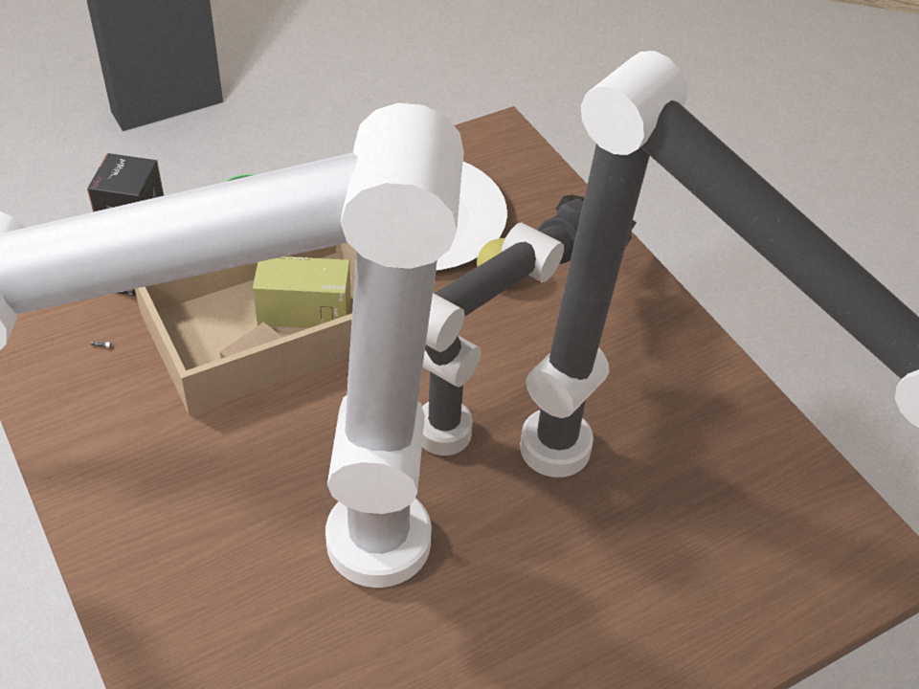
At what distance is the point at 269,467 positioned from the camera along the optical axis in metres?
1.476

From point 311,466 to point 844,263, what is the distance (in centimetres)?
70.8

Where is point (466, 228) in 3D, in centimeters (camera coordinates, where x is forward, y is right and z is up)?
(177.6, 1.1, 17.4)

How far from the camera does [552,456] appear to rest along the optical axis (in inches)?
57.58

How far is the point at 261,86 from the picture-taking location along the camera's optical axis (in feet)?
11.445

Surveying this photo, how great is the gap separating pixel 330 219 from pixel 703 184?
0.346 meters

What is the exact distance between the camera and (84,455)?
1477 millimetres

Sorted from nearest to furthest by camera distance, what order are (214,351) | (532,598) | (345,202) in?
(345,202) < (532,598) < (214,351)

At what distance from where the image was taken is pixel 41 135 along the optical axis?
3298mm

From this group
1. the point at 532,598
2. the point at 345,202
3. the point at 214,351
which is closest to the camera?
the point at 345,202

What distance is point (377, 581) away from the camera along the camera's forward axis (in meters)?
1.356

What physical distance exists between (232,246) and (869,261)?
2.466 meters

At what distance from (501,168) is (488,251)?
260 mm

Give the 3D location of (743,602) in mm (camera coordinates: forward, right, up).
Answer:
(1378, 330, -300)

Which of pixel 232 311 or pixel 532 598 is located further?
pixel 232 311

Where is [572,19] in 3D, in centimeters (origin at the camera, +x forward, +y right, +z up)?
(379.1, 36.3, 104.0)

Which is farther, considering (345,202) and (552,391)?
(552,391)

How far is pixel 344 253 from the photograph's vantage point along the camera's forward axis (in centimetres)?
169.4

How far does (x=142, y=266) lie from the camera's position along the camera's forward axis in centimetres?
100.2

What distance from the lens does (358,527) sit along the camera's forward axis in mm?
1332

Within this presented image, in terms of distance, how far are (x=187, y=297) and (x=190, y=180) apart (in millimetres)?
1634

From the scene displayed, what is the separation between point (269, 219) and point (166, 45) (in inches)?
95.29
